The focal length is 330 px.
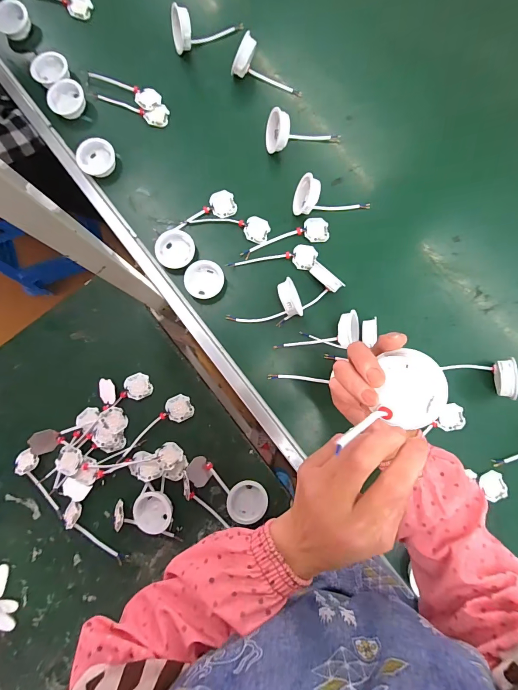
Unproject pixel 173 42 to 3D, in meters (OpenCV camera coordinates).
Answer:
(-0.178, -0.630, 0.684)

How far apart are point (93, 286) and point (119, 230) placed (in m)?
0.121

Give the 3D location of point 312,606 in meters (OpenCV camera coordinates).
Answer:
(0.050, 0.241, 0.303)

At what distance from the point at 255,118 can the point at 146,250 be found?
1.151 ft

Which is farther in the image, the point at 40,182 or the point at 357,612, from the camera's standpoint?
the point at 40,182

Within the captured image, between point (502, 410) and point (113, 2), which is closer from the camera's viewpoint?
point (502, 410)

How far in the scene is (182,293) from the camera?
62.5 centimetres

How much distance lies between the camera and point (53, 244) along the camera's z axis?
0.335 metres

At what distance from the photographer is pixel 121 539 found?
614mm

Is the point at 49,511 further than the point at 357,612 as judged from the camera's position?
Yes

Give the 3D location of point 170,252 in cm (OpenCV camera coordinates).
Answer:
(-17.0, -17.9, 63.5)

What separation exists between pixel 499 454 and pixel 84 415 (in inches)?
30.17

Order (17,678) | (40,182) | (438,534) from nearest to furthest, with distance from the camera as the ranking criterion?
(438,534)
(17,678)
(40,182)

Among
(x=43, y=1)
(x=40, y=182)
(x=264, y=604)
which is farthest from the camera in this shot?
(x=40, y=182)

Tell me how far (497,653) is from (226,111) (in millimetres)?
886

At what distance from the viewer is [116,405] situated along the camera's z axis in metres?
0.621

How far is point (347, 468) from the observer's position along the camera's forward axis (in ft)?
0.774

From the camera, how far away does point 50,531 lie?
61.4cm

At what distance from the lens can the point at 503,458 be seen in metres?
0.586

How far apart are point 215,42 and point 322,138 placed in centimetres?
30.5

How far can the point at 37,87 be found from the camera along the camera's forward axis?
678 mm

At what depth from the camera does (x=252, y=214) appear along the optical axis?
2.103 feet

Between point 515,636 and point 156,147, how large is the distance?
0.860 meters
